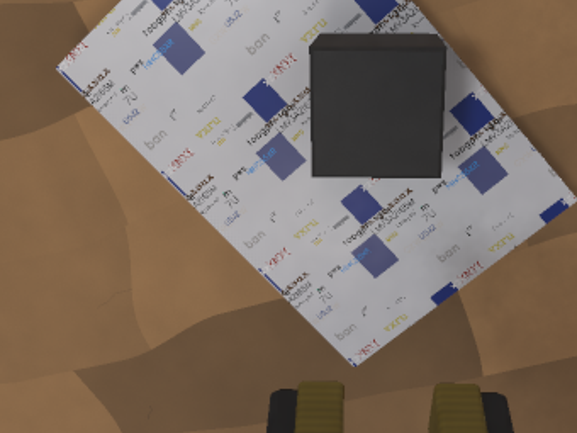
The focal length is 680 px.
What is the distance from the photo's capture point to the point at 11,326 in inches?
13.94

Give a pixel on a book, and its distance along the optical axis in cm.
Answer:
[246, 114], 27.7 cm

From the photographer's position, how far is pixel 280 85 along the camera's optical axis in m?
0.27

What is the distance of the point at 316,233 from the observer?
29.2 centimetres

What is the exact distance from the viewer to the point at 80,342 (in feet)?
1.16

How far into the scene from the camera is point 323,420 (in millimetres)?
132

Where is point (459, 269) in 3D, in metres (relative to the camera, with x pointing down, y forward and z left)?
(0.022, 0.289, -0.073)

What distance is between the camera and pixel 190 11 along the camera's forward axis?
0.27 metres

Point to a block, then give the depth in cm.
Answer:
(377, 106), 22.4 cm

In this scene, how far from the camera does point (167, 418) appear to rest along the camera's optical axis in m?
0.36

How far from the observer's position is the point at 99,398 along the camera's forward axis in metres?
0.36
